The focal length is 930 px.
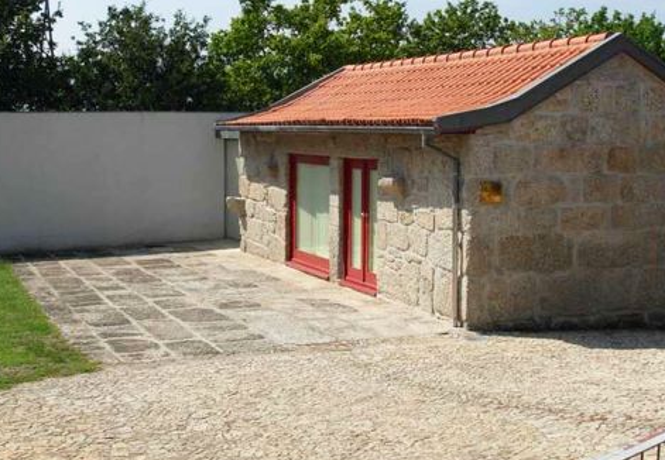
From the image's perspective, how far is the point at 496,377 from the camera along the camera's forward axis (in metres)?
8.44

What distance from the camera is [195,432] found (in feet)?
22.3

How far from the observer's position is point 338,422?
7051 millimetres

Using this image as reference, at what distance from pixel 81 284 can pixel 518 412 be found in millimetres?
7973

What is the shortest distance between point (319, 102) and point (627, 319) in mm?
6352

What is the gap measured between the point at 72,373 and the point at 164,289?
4583 mm

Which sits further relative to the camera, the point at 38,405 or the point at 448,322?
the point at 448,322

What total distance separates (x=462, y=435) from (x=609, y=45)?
565cm

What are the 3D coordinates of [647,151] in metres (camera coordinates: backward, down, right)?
(-11.15, -0.94, 3.76)

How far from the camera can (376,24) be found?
2916 cm

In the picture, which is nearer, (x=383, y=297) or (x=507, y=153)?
(x=507, y=153)

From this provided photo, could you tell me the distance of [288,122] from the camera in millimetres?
13925

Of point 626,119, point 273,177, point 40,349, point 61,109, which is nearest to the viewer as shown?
point 40,349

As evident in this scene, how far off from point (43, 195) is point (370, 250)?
24.3 feet

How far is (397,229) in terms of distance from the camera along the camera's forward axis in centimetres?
1170

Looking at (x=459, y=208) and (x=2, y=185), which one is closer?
(x=459, y=208)

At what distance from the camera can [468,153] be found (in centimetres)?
1015

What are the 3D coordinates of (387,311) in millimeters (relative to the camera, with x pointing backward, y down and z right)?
(-11448, 995, 675)

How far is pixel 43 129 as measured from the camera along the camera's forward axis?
55.6ft

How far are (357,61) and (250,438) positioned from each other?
23.1m

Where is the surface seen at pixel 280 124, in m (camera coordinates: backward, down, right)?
(-14.20, -1.62, -0.80)

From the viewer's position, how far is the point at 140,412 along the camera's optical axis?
7.22m

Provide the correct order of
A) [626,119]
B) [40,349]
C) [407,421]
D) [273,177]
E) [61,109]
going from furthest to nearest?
[61,109] > [273,177] > [626,119] > [40,349] > [407,421]
